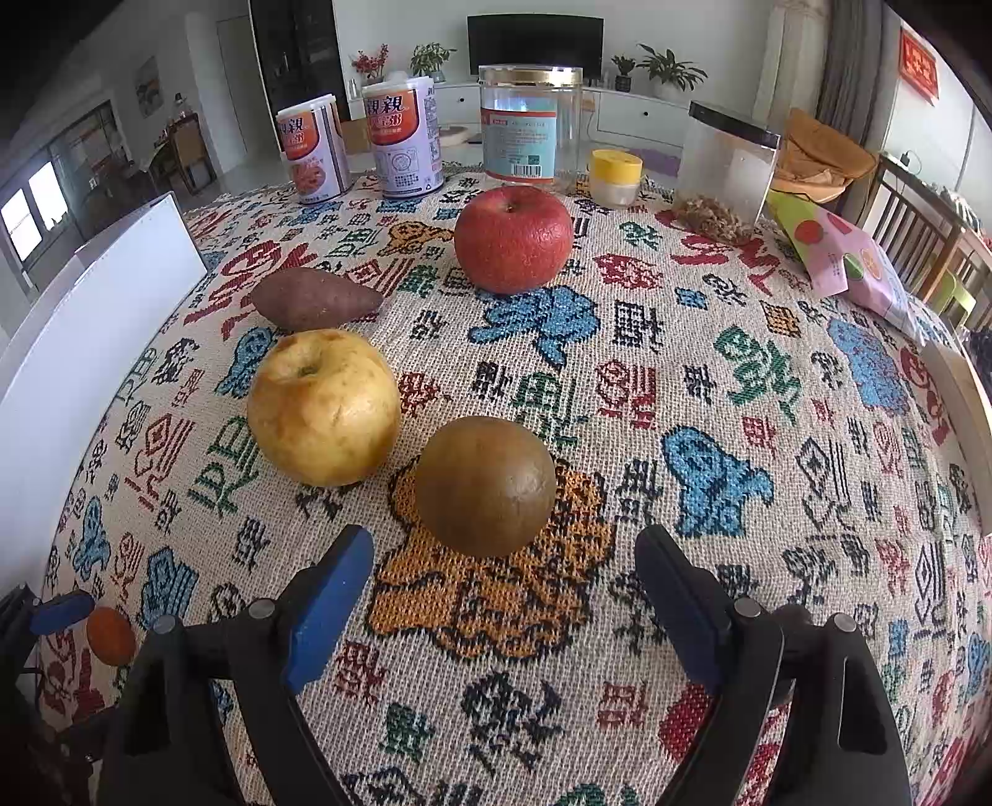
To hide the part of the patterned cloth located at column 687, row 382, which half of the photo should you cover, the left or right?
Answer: right
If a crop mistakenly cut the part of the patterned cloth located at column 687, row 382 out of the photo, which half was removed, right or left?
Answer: right
